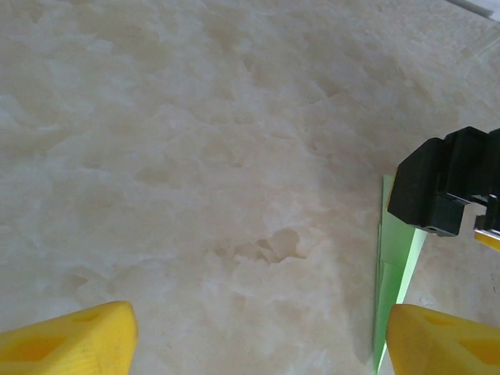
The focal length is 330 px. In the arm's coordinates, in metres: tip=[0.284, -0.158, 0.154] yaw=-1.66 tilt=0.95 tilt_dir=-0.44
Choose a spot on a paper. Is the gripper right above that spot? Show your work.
Paper: pixel (401, 241)
Where the gripper would land: (165, 332)
Gap right in the image: about 0.212 m
Gap up in the image: about 0.087 m
Image right, in the arm's axes = (cos(yaw), sin(yaw)) = (cos(-1.66), sin(-1.66)) = (-0.089, -0.996)
Image up, in the arm's axes = (-sin(yaw), cos(yaw)) = (0.996, -0.089)
Move = gap right * image right + gap up * image up = 0.212 * (-0.089, -0.996) + 0.087 * (0.996, -0.089) = (0.068, -0.219) m
New position = tip + move = (0.284, -0.158) + (0.068, -0.219) = (0.352, -0.377) m
Distance to move = sqrt(0.068^2 + (-0.219)^2) = 0.229 m
Lined up (within 0.02 m)? 0.229 >= 0.02, so no
